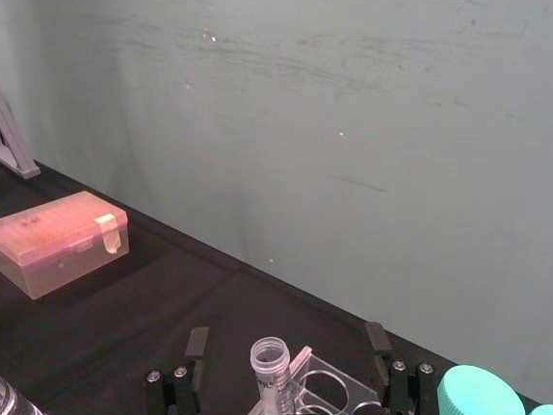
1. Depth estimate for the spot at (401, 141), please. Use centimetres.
64.7 centimetres
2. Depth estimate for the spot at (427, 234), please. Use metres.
0.686 metres
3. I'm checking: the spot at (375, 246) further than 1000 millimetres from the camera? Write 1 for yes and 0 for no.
0
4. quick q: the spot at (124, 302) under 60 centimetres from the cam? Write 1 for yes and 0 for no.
1
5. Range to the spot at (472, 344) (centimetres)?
72.6 centimetres
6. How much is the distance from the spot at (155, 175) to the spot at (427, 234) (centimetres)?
72.8 centimetres
